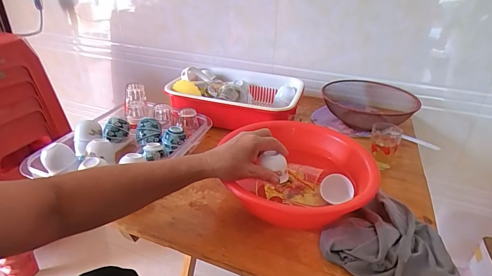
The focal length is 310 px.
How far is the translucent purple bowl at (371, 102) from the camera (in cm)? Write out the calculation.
Edge pixels: (321, 91), (421, 107)
Real size ≈ 27.9 cm
Size in pixels = √((421 - 321)² + (107 - 91)²) = 101 px
Distance = focal length · real size / size in pixels = 310 · 27.9 / 101 = 85.6 cm
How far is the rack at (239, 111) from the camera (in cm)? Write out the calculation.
Edge pixels: (163, 89), (297, 106)
Real size ≈ 35.6 cm
Size in pixels = √((297 - 163)² + (106 - 89)²) = 135 px
Distance = focal length · real size / size in pixels = 310 · 35.6 / 135 = 81.7 cm
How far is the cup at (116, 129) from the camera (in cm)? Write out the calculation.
Edge pixels: (102, 129), (130, 129)
Real size ≈ 5.9 cm
Size in pixels = 130 - 102 = 28 px
Distance = focal length · real size / size in pixels = 310 · 5.9 / 28 = 65.3 cm
